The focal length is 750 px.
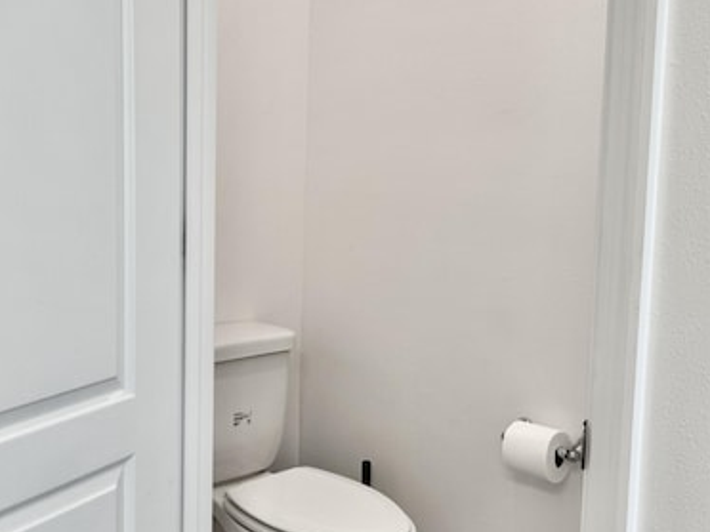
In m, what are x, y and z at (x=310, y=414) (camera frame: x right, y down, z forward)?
(-0.15, 0.48, 2.46)

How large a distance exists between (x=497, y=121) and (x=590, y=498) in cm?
114

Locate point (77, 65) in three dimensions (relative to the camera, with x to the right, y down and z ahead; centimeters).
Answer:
(-39, -28, 101)

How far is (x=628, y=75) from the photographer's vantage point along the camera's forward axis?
94 centimetres

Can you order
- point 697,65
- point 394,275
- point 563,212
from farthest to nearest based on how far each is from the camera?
point 394,275 → point 563,212 → point 697,65

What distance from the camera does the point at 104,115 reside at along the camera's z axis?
1.07 metres

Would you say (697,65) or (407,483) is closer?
(697,65)

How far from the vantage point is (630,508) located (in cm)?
96

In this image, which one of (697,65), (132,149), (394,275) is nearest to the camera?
(697,65)

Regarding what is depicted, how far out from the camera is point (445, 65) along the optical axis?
2037mm

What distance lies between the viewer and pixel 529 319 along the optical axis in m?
1.94

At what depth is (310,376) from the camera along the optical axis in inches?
96.7

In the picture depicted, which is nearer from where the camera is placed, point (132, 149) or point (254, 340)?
point (132, 149)

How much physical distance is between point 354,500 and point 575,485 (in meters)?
0.53

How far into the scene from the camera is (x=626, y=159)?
0.95 m

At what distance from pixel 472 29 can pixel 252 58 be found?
64 centimetres

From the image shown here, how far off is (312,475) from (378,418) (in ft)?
0.91

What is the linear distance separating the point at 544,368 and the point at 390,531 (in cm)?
54

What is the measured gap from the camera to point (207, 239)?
129cm

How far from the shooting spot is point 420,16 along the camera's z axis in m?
2.07

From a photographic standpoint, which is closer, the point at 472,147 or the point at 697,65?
the point at 697,65

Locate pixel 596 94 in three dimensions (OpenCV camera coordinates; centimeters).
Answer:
(55, -40, 180)

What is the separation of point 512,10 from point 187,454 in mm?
1324
